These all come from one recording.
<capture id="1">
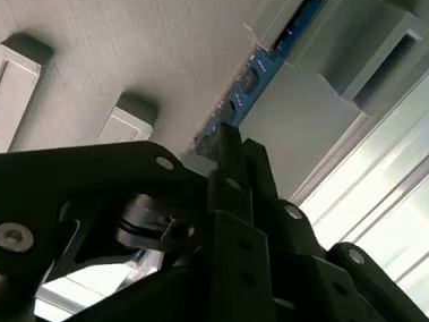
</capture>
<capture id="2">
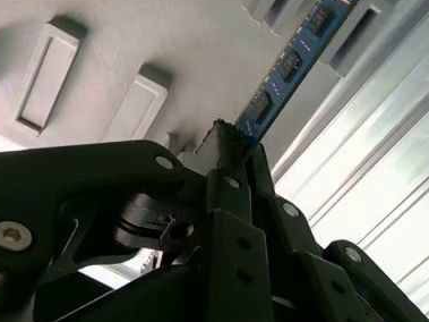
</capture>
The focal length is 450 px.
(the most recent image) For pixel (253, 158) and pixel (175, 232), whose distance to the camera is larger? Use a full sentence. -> In terms of distance to the camera, between pixel (253, 158) and pixel (175, 232) the larger belongs to pixel (253, 158).
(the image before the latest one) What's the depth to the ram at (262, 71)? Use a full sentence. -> The camera sees the ram at (262, 71) at a depth of 16.1 cm.
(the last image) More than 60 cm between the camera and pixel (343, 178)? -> no
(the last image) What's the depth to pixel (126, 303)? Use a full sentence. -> The distance from the camera to pixel (126, 303) is 7.6 cm.
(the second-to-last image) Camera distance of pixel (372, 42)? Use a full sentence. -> Relative to the camera, pixel (372, 42) sits at a depth of 16.2 cm.
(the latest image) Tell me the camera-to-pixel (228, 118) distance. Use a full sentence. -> From where the picture was taken, pixel (228, 118) is about 23.9 cm away.
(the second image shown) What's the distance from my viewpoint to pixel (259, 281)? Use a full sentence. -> Looking through the camera, pixel (259, 281) is about 8.7 cm away.
